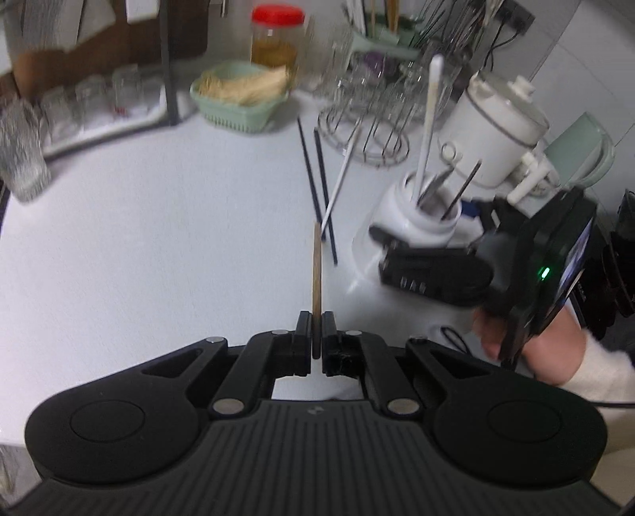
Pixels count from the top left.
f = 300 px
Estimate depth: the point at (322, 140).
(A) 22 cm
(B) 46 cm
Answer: B
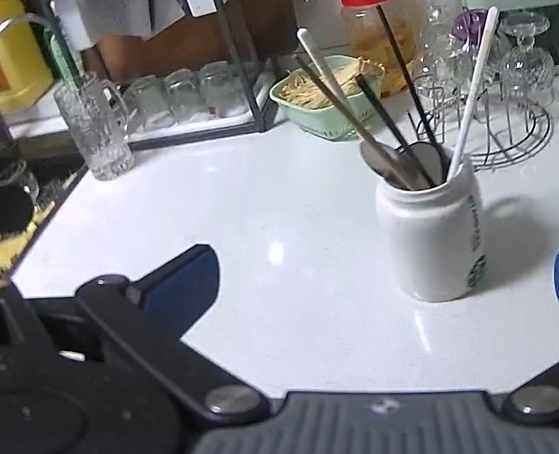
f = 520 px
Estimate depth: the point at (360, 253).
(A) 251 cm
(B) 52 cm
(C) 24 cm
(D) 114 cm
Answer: B
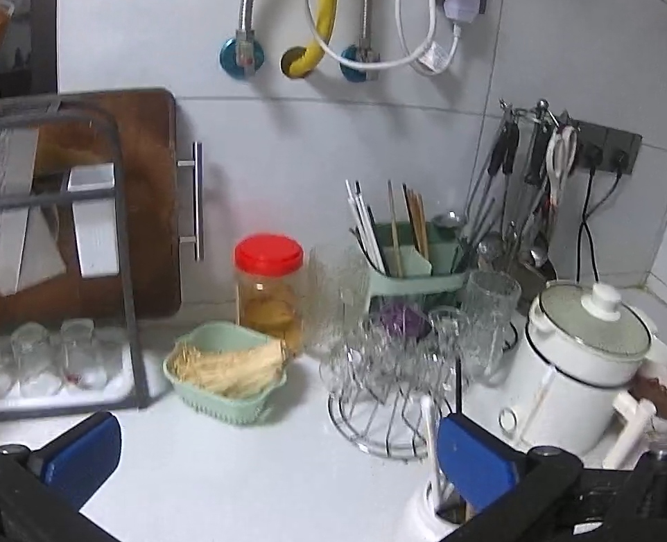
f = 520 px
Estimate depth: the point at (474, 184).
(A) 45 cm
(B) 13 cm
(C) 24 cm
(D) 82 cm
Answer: D
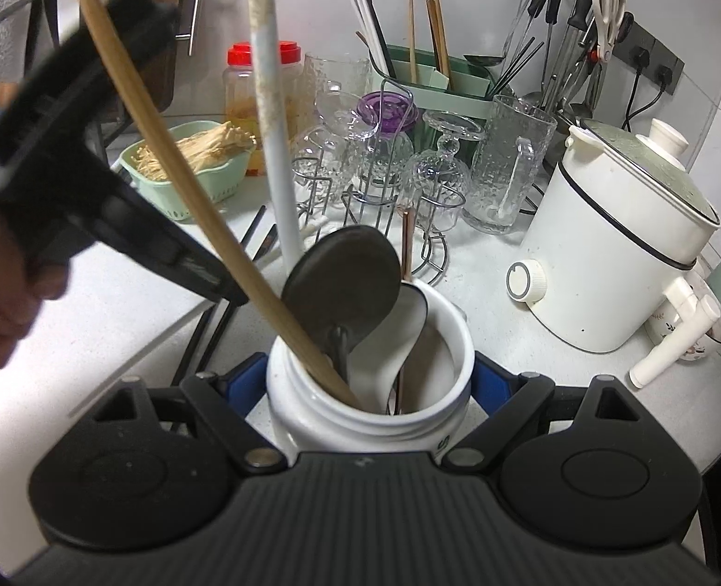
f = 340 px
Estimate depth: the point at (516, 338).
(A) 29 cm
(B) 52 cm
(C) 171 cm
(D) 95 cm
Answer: A
